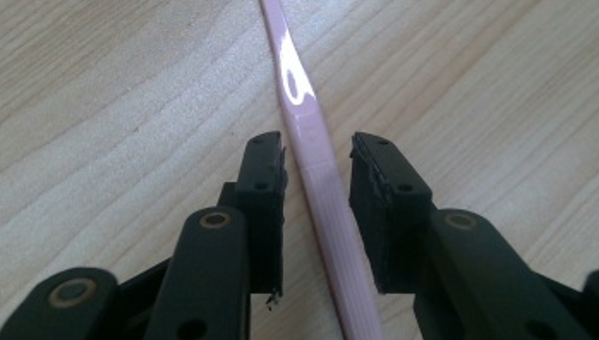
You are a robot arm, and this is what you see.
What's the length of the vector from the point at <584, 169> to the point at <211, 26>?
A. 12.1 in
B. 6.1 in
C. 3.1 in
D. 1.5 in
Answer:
B
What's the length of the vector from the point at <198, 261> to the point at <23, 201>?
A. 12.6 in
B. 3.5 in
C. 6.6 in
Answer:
B
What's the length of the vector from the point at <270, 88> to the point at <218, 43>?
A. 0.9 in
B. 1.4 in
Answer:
A
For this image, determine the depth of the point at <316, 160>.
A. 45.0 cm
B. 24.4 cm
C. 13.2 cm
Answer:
C
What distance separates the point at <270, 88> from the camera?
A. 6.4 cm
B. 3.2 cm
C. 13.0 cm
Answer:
C
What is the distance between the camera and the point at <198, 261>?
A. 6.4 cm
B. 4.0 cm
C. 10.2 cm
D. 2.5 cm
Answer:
A
